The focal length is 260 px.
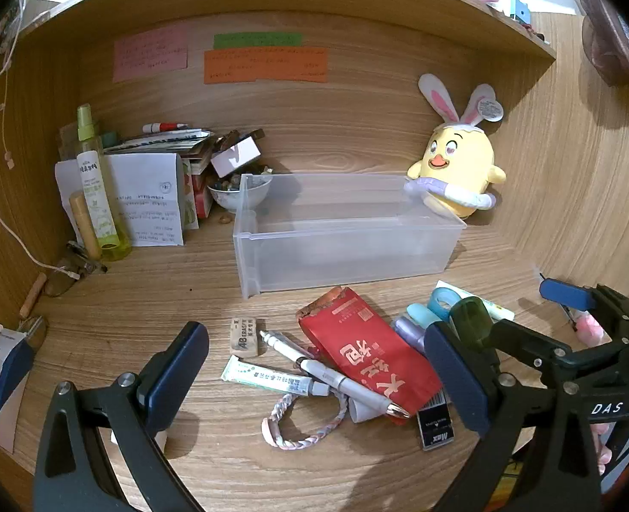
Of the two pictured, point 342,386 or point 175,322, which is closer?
point 342,386

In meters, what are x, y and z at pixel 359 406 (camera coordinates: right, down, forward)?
(0.031, 0.104, 0.158)

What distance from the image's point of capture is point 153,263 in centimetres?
30.2

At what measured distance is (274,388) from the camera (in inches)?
6.97

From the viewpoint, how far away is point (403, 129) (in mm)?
453

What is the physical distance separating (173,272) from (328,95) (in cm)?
37.2

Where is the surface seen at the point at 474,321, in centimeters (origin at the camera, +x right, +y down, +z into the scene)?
(14.7, 6.1, 20.5)

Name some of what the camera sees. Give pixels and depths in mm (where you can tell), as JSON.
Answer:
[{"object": "white pen", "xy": [338, 379], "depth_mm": 171}, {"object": "eraser", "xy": [243, 335], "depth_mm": 217}, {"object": "clear plastic bin", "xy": [347, 234]}, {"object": "yellow-green spray bottle", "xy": [99, 187], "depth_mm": 239}, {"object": "yellow plush chick", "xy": [458, 165], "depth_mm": 368}, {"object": "small tube", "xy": [270, 377], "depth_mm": 181}]

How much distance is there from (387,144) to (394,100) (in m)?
0.091

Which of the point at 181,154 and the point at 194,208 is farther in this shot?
the point at 194,208

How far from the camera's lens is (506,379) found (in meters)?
0.059

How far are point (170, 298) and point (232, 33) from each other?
16.09 inches

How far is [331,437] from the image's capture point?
6.16 inches

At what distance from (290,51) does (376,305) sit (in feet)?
1.336

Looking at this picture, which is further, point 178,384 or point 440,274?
point 440,274

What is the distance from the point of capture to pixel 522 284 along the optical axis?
0.297m

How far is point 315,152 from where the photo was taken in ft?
1.488

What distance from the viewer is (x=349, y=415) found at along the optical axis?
0.172 metres
